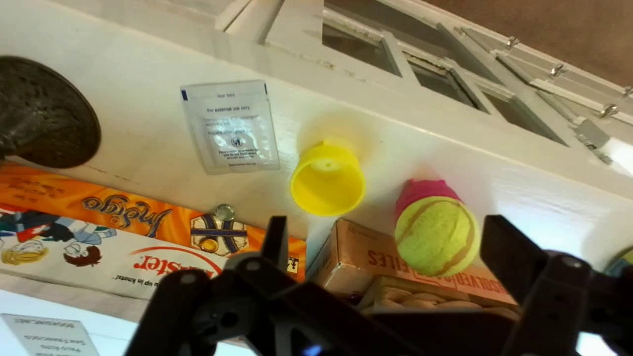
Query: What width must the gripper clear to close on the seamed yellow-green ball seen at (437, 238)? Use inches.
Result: 2.3 inches
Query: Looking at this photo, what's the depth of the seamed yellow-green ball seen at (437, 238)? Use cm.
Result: 25.7 centimetres
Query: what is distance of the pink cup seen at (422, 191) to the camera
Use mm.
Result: 288 millimetres
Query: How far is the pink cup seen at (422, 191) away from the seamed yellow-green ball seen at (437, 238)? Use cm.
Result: 4.5 centimetres
